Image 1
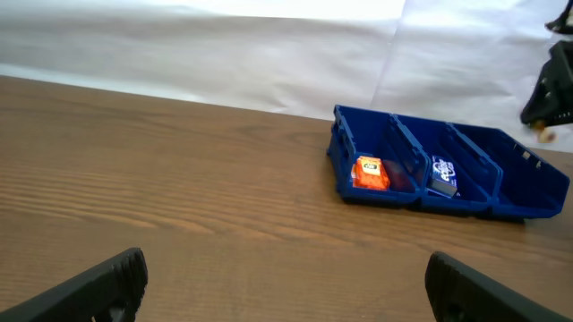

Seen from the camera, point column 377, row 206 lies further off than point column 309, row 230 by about 0.06 m.
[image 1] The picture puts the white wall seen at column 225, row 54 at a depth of 0.56 m.
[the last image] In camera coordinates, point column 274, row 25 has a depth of 0.54 m.
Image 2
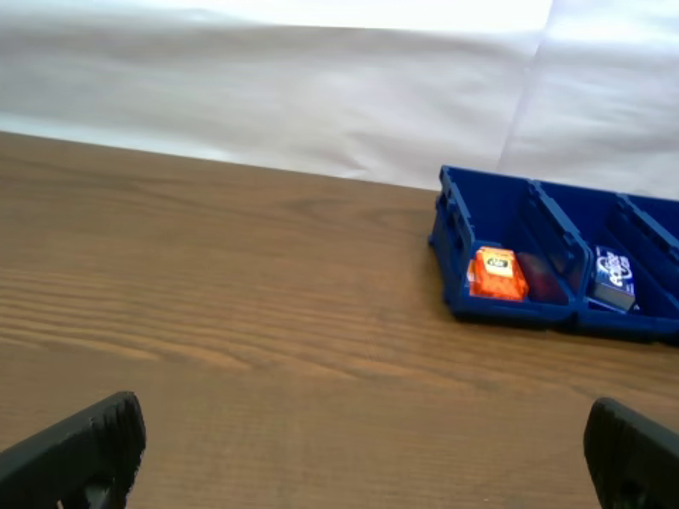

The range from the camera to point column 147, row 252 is 0.42 m.
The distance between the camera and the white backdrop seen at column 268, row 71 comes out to 0.56 m.
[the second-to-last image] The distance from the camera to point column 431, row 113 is 0.64 m.
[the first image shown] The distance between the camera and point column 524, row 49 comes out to 0.57 m.
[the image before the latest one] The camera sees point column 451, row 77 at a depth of 0.60 m.
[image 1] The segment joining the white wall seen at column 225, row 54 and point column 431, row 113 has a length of 0.46 m.
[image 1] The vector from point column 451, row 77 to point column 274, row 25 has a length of 0.38 m.
